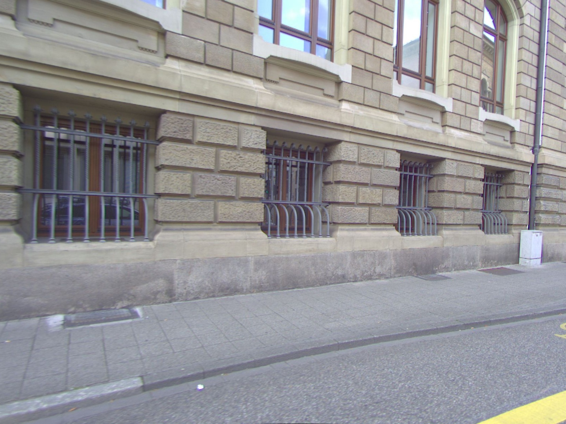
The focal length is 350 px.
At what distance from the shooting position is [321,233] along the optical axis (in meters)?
6.81

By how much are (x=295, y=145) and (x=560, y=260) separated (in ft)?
30.7

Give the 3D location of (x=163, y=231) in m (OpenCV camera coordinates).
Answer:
(-1.72, 0.27, 5.11)

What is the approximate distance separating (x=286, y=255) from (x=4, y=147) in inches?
159

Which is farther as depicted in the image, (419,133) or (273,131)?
(419,133)

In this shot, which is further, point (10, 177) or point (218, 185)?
point (218, 185)

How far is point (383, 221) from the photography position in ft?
24.2

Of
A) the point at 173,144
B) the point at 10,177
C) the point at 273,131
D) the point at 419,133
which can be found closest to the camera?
the point at 10,177

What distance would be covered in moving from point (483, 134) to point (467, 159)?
1267 mm

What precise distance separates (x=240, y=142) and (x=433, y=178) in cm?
530

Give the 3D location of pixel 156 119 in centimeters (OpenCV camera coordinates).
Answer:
(-183, -128, 516)

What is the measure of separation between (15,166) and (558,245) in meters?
14.0

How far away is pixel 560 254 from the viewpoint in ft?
36.5

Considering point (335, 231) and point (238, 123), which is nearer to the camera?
point (238, 123)

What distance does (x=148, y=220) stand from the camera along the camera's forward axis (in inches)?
219

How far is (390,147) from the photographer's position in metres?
7.44

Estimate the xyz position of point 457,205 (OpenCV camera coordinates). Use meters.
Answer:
(4.46, -0.17, 8.68)

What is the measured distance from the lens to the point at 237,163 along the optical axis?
5.62 m

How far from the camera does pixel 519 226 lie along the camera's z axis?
32.4 feet

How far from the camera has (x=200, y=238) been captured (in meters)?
5.31

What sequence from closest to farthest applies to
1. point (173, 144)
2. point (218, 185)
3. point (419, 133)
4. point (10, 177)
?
point (10, 177), point (173, 144), point (218, 185), point (419, 133)

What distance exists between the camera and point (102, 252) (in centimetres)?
467

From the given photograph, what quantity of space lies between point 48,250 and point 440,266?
772cm
